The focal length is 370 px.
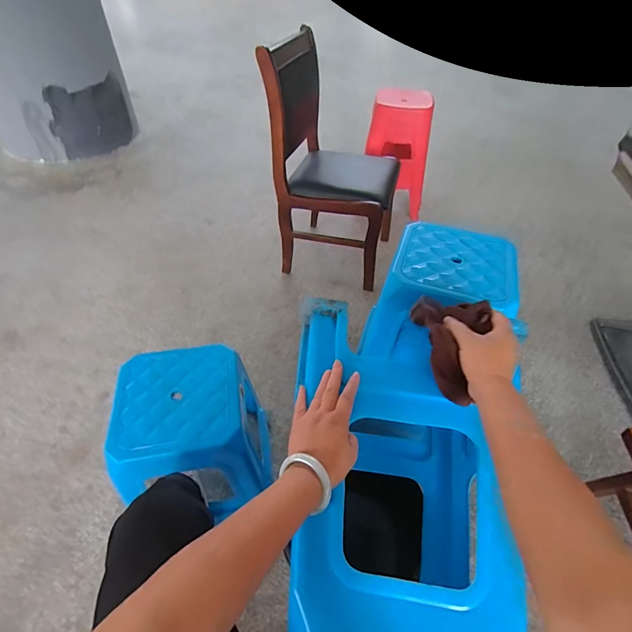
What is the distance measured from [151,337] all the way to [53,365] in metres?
0.339

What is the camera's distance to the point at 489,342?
489mm

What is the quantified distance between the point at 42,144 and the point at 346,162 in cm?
172.0

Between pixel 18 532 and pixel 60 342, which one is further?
pixel 60 342

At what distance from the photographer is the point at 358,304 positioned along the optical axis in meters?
1.759

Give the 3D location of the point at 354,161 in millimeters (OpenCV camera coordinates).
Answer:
(168, -674, 1617)

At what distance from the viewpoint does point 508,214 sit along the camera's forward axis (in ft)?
6.905

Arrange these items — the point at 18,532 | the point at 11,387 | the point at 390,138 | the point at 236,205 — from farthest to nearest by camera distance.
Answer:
the point at 236,205, the point at 390,138, the point at 11,387, the point at 18,532

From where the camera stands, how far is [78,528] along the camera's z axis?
3.274 ft

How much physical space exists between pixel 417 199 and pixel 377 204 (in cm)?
73.4

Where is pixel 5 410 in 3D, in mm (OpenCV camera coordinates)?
(-1029, 313, 1230)

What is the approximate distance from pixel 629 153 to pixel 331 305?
1294 mm

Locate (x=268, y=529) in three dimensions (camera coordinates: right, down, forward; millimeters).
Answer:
(-48, 217, 378)

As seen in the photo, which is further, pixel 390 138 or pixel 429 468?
pixel 390 138

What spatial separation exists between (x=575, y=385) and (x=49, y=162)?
9.321ft

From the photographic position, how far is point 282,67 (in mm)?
1178

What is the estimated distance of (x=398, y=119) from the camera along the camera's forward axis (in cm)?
171.9

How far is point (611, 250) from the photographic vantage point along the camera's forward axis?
6.204 feet

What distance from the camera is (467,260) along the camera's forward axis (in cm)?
84.1

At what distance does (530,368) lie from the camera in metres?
1.448

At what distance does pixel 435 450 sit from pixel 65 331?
4.592 ft

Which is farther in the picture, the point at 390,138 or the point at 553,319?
the point at 390,138

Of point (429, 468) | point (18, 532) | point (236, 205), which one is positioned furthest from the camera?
point (236, 205)
